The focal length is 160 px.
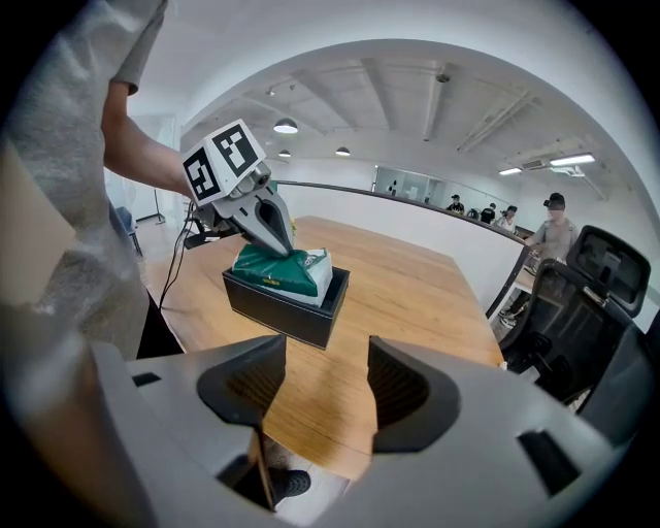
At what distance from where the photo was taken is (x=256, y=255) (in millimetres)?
244

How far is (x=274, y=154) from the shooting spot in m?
5.513

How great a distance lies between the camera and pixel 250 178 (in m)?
0.179

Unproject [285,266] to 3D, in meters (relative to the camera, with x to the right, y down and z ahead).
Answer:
(-0.070, 0.009, 0.230)

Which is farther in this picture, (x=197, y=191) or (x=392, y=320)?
(x=392, y=320)

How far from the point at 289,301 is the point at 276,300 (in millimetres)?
22

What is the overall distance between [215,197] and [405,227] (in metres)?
0.970

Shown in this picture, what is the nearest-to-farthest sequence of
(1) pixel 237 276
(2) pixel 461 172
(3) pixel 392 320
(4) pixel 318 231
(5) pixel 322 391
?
(5) pixel 322 391, (1) pixel 237 276, (3) pixel 392 320, (4) pixel 318 231, (2) pixel 461 172

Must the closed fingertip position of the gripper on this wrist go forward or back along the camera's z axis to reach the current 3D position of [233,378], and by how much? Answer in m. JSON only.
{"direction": "back", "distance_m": 0.060}

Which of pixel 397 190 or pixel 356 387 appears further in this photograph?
pixel 397 190

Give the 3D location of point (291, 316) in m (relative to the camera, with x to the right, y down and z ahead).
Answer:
(-0.063, 0.087, 0.232)

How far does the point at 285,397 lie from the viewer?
0.555ft

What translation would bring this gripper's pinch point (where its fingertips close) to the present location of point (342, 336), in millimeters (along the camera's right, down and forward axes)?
(29, 92, 173)

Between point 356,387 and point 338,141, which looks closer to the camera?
point 356,387

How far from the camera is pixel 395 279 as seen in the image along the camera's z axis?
0.495 metres

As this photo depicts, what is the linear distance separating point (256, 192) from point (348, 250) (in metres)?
0.501

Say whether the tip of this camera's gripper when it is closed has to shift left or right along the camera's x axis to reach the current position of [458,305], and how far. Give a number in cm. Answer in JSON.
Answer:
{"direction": "right", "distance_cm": 40.7}

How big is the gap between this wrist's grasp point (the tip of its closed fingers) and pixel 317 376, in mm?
159

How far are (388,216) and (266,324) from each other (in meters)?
0.910

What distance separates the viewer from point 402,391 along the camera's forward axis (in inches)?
2.04

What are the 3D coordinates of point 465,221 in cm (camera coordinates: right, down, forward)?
(77.1, -22.7, 71.8)

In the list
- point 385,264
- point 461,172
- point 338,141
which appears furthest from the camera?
point 338,141

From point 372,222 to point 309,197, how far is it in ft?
1.686

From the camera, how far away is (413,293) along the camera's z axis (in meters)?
0.437

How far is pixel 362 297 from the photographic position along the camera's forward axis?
1.290ft

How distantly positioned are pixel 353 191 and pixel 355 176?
538.2 centimetres

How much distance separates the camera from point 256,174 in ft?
0.585
